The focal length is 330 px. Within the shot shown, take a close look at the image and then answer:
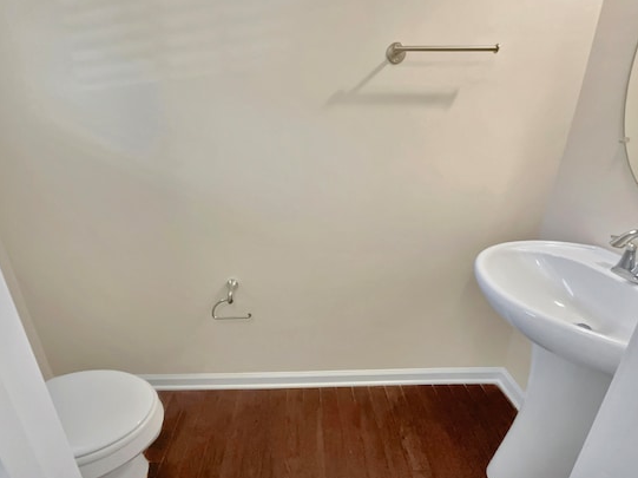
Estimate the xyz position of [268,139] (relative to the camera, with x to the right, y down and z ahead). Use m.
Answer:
(-0.20, -0.38, 1.26)

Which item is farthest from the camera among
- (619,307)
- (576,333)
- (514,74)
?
(514,74)

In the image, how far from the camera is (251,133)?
4.10 ft

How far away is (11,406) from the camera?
1.37ft

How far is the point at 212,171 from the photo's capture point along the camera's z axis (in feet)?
4.22

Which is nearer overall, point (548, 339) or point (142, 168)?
point (548, 339)

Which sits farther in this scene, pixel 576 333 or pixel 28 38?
pixel 28 38

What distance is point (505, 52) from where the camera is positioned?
3.95ft

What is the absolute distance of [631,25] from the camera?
3.56ft

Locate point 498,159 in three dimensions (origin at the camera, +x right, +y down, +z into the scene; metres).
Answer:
(0.70, -0.31, 1.35)

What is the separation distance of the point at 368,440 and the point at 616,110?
1.53 metres

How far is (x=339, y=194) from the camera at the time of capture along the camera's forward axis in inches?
53.7

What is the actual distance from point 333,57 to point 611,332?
1.23 meters

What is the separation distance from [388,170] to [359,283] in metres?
0.52

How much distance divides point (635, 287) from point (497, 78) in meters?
0.80

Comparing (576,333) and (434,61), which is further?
(434,61)

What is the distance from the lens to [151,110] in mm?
1183

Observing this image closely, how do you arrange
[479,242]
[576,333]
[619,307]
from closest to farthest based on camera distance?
[576,333] → [619,307] → [479,242]

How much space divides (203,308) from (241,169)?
67 cm

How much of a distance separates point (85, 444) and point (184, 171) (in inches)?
36.9

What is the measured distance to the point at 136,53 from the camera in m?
1.11

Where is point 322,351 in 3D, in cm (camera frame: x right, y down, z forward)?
(1, 55, 165)

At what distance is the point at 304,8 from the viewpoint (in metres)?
1.11
